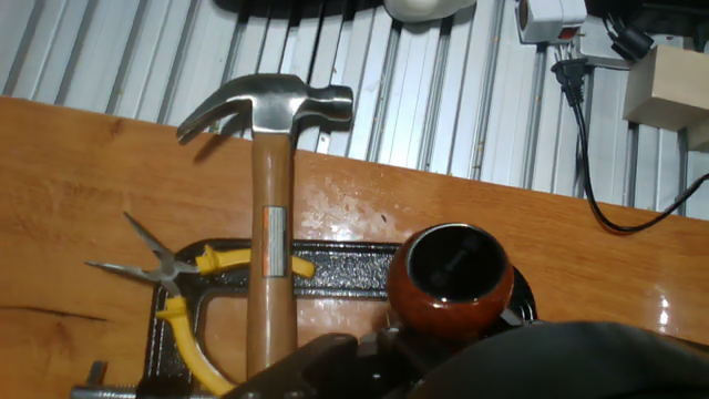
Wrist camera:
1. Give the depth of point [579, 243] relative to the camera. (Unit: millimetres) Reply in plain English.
Looks like 437 mm.
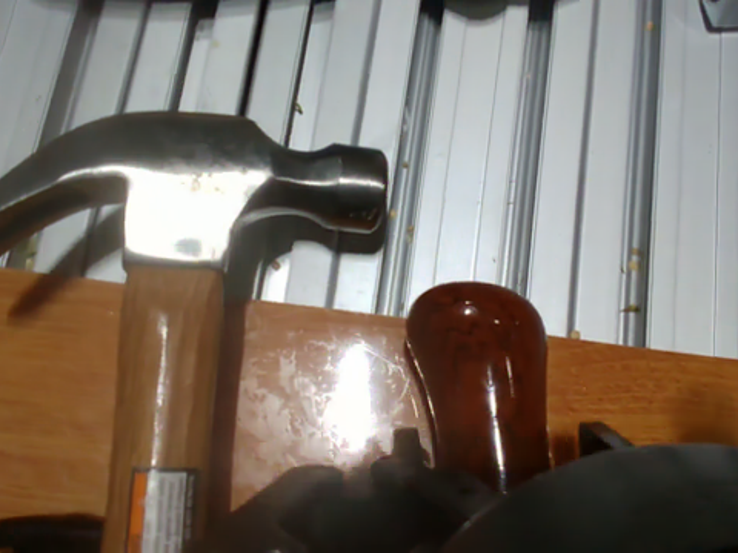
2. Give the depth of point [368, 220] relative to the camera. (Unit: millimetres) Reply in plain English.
Looks like 218 mm.
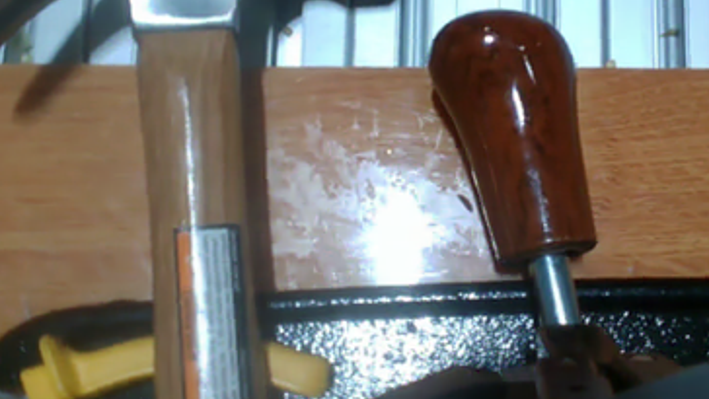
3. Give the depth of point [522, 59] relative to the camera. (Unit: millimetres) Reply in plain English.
Looks like 247 mm.
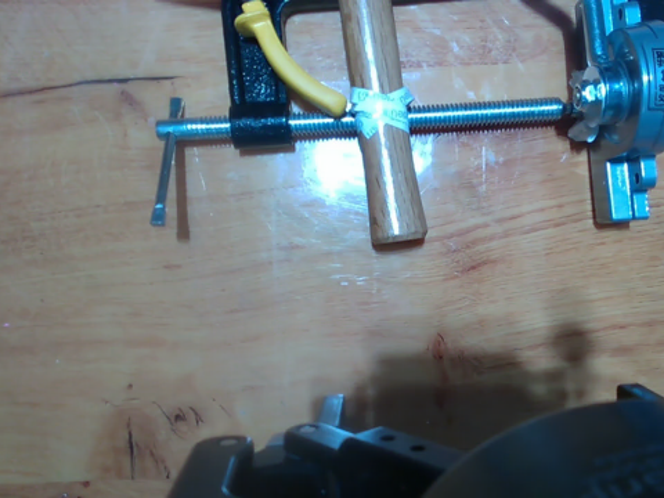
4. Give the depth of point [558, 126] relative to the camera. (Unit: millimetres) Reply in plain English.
Looks like 415 mm.
